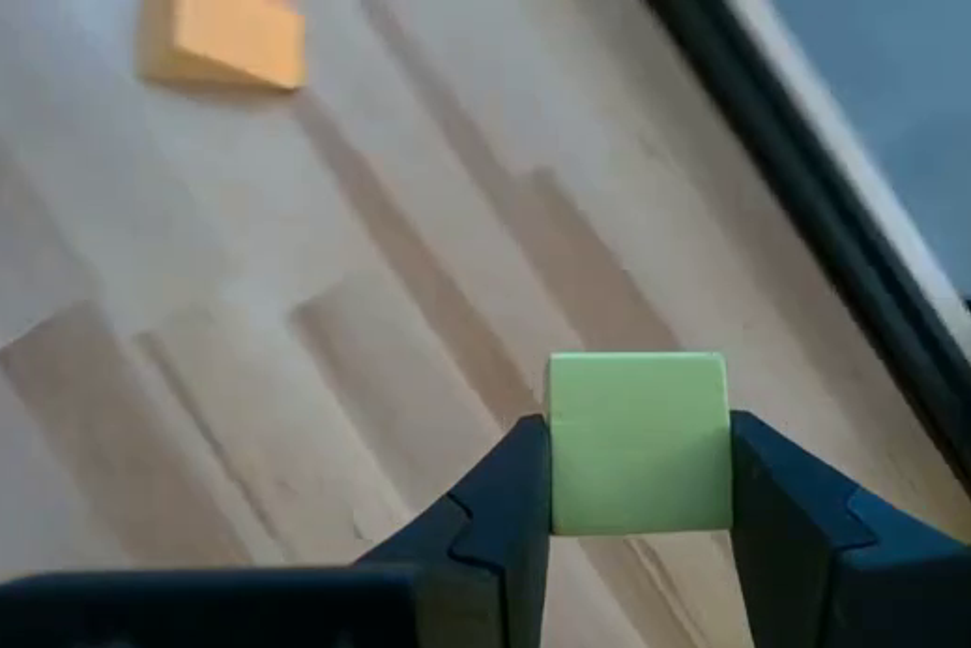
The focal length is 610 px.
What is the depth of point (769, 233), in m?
0.247
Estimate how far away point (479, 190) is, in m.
0.235
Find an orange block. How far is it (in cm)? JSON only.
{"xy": [229, 44], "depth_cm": 20.7}
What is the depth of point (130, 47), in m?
0.223
